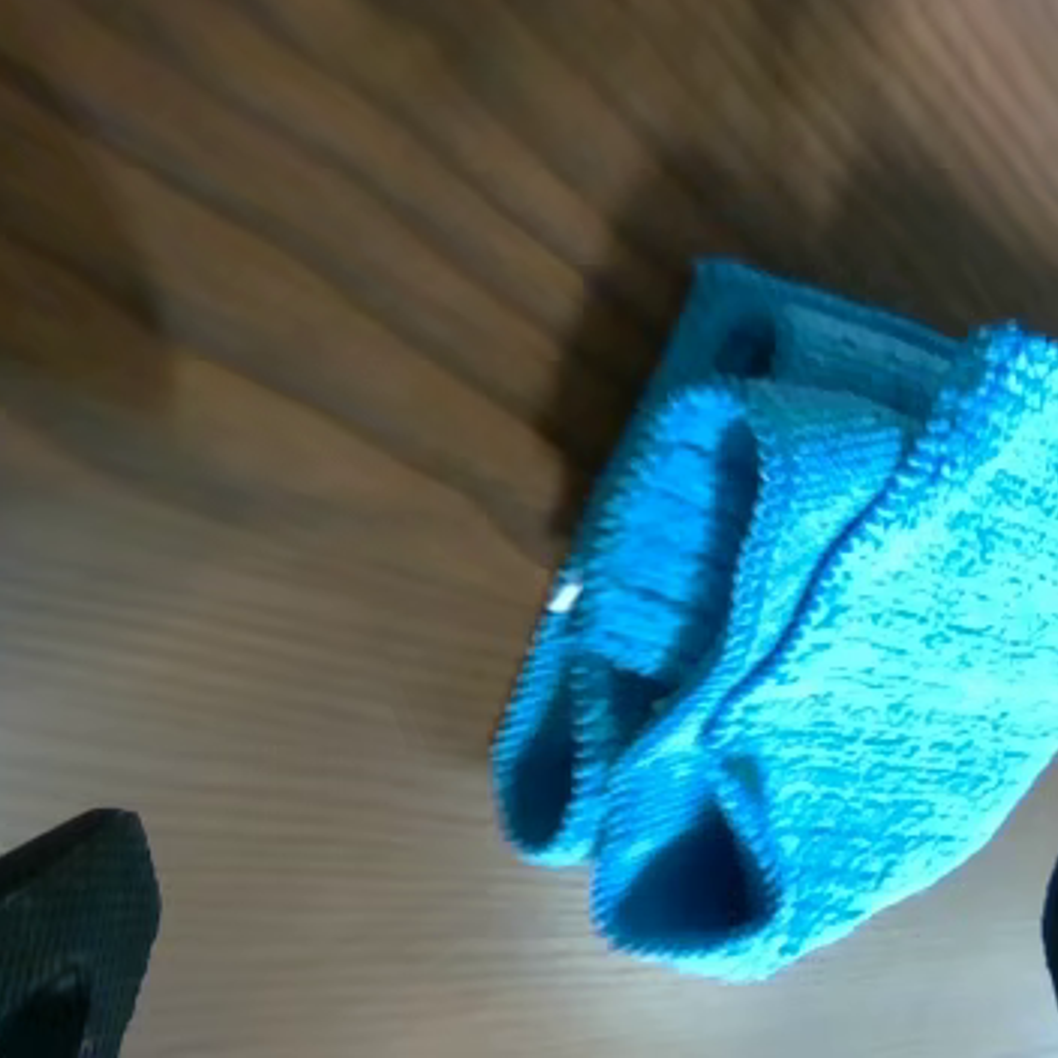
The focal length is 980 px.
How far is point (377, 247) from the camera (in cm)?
13.4
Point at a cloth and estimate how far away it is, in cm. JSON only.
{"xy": [894, 518], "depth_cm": 14.6}
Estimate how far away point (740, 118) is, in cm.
16.0
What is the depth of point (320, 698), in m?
0.159
